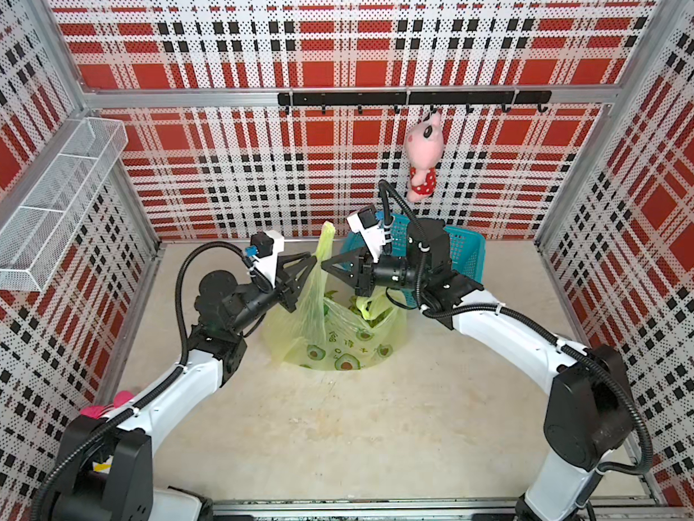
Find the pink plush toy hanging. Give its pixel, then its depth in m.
(424, 137), 0.920 m
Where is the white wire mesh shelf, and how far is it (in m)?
(30, 247), 0.712 m
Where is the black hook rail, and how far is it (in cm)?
(359, 99), 89.7 cm
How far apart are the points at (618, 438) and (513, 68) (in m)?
0.761
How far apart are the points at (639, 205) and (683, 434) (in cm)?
46.6
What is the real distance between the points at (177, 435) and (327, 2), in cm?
90.5
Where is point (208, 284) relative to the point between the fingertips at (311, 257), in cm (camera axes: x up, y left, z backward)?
-5.0, 15.0, 14.0
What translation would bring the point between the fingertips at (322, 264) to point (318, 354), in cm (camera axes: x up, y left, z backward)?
-18.9, 1.1, -12.7
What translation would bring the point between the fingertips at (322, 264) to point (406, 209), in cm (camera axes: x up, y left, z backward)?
7.0, -12.3, 18.1
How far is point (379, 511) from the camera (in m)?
0.785
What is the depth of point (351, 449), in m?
0.859
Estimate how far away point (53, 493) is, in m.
0.431
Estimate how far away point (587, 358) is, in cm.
49.3
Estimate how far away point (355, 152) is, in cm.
106.0
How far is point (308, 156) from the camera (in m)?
1.068
